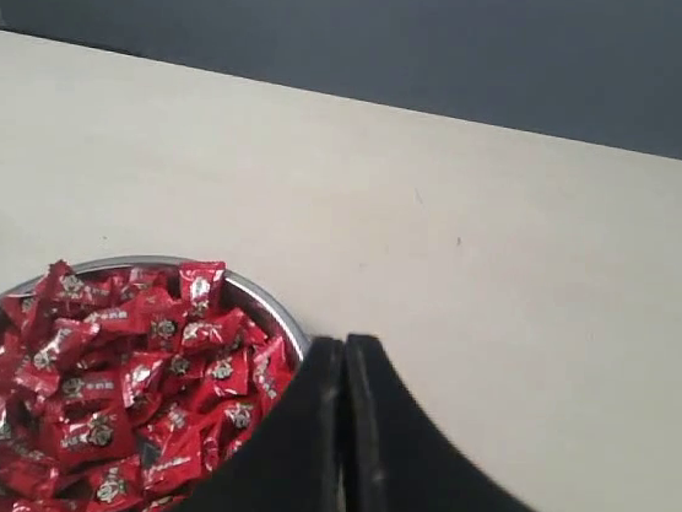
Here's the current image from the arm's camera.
est. distance the surface at (207, 311) to the surface at (151, 109) (metres) = 0.287
distance from camera to the surface at (207, 311) (metres) = 0.381
lens-to-surface at (364, 33) distance (metres) = 0.841
distance to the surface at (151, 109) minus distance to the surface at (308, 459) (metres) = 0.508
the surface at (249, 19) range from camera (metres) = 0.906
which nearer the surface at (639, 305) vs the surface at (264, 355) = surface at (264, 355)
